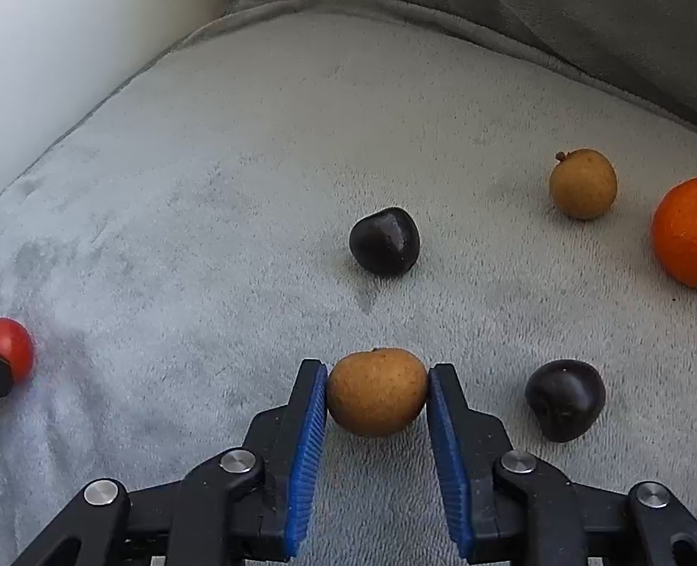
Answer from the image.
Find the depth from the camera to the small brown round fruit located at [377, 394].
~11.6 centimeters.
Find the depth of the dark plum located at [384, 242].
~15.5 centimeters.
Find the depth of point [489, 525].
~6.7 centimeters.
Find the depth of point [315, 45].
~27.5 centimeters.
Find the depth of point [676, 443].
~10.6 centimeters.
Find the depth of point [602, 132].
~18.3 centimeters.
